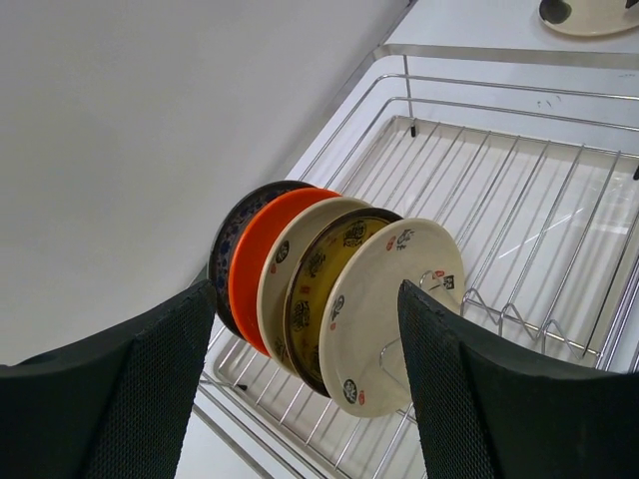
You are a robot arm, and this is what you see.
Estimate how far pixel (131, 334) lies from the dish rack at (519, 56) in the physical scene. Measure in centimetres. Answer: Approximately 39.3 cm.
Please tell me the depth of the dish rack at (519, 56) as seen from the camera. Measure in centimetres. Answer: The depth is 35.1 cm.
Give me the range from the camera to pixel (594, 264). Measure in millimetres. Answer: 339 mm from the camera.
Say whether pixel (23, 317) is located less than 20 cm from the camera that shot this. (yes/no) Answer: no
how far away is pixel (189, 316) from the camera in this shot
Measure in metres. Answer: About 0.122 m.
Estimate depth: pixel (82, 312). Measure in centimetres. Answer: It's about 41.6 cm away.
